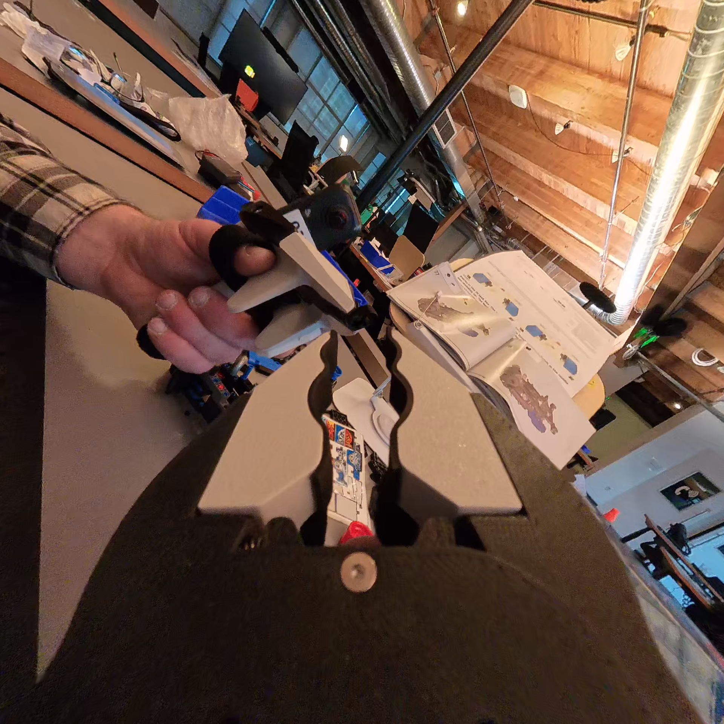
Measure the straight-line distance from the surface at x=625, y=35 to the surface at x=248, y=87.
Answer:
Approximately 445.1 centimeters.
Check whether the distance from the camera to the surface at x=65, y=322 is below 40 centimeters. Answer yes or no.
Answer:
Yes.
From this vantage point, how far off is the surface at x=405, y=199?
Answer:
Approximately 443.6 centimeters.
